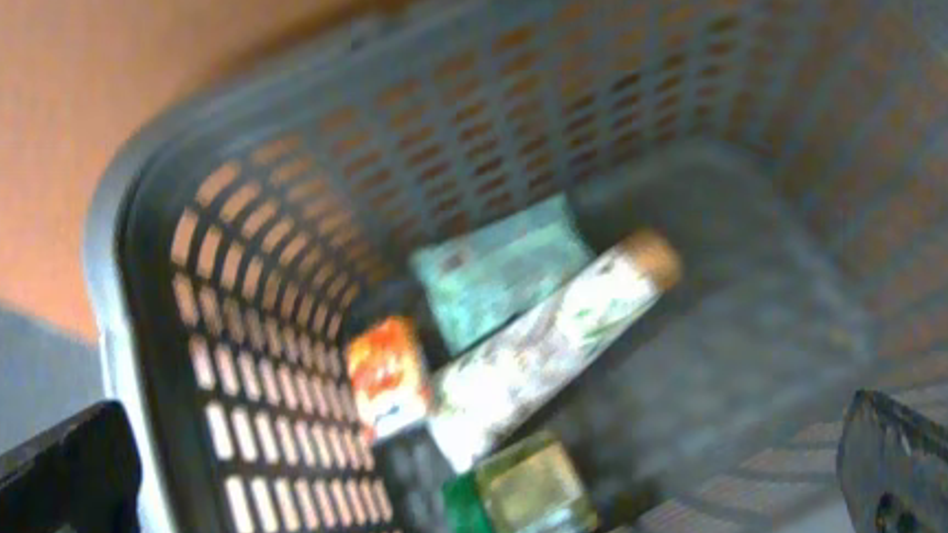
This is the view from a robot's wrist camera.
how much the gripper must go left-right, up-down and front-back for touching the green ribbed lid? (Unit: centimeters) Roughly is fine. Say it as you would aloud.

left: two centimetres / down: thirty-one centimetres / forward: twenty-four centimetres

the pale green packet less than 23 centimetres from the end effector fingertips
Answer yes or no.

no

